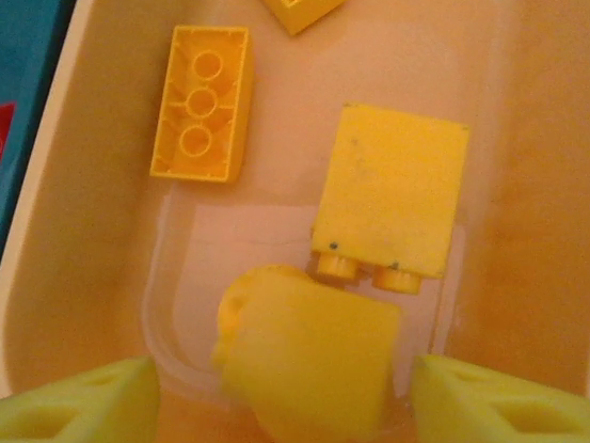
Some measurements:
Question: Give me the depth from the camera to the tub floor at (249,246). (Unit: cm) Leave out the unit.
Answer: 17.9

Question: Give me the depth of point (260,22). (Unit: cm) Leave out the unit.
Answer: 19.2

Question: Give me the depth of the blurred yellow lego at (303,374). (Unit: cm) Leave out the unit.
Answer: 11.0

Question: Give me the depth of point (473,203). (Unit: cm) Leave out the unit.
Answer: 17.6

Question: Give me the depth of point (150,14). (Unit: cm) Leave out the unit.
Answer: 15.8

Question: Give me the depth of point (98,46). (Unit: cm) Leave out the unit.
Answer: 13.3

